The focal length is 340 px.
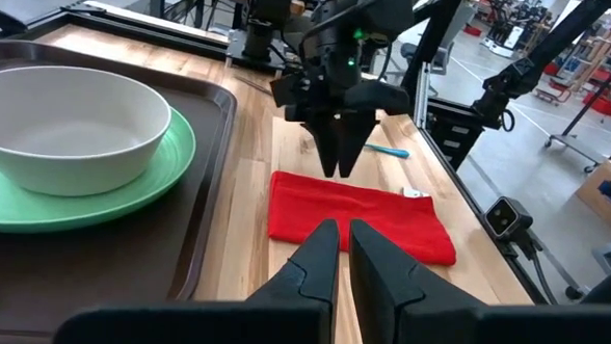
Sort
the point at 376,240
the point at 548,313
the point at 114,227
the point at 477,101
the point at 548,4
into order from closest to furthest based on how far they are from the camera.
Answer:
the point at 548,313
the point at 376,240
the point at 114,227
the point at 477,101
the point at 548,4

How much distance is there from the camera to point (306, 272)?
0.228 ft

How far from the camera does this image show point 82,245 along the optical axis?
29.1 cm

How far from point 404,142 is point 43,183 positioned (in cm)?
55.3

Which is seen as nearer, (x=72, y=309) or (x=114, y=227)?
(x=72, y=309)

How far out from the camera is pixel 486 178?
260.8 cm

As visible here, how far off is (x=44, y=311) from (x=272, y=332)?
0.951 feet

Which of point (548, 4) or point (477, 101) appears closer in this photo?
point (477, 101)

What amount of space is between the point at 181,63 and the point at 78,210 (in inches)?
17.33

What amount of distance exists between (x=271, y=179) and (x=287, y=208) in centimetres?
5.6

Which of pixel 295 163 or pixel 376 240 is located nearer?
pixel 376 240

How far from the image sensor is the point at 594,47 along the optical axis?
170.27 inches

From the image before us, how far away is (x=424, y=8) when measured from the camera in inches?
27.17

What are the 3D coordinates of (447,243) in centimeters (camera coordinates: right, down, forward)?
(17.8, 9.0, 41.3)

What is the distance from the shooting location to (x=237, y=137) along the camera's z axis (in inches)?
19.81

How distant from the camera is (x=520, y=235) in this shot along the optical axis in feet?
1.42

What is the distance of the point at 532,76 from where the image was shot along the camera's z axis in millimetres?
754

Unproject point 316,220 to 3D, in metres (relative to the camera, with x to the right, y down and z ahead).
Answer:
(0.013, 0.057, 0.393)

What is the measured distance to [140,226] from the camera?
1.061 ft

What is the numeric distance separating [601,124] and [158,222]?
5.52 meters

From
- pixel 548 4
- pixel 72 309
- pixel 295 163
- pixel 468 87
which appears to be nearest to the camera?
pixel 72 309

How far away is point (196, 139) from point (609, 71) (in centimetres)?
558.4

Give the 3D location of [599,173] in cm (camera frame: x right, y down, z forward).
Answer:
(236.8, 0.8, 261.0)
